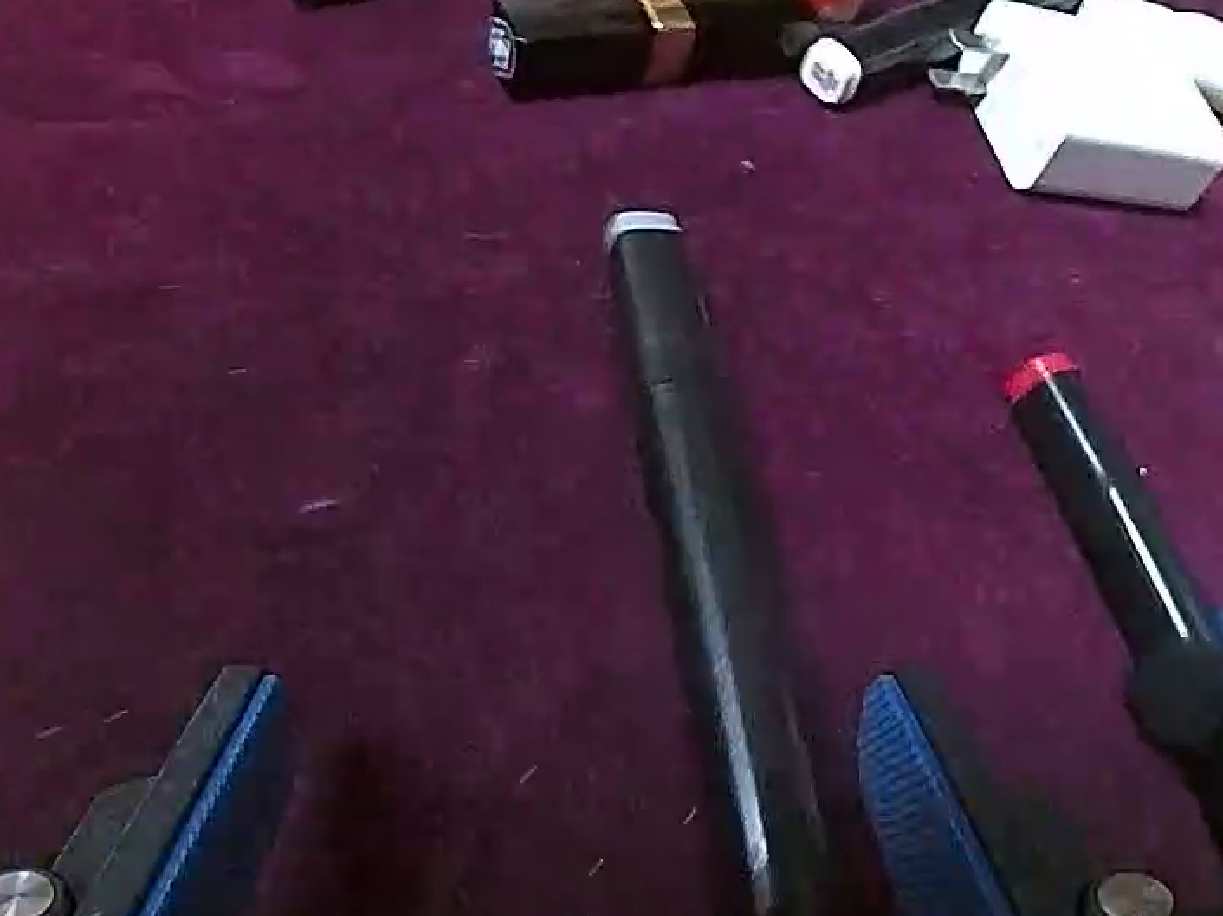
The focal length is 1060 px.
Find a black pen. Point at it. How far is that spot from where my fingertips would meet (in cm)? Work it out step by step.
Where the fingertips would meet: pixel (565, 689), depth: about 13.1 cm
Black pen: pixel (719, 615), depth: about 15.0 cm
Forward = object depth - fingertip depth = 15.0 - 13.1 = 1.9 cm
Right of the fingertips: about 2.2 cm
Down from the fingertips: about -0.6 cm
Distance = sqrt(forward^2 + right^2 + down^2) = sqrt(1.9^2 + 2.2^2 + (-0.6)^2) = 3.0 cm
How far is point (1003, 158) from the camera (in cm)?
23.4
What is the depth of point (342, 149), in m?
0.198
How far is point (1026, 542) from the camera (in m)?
0.180
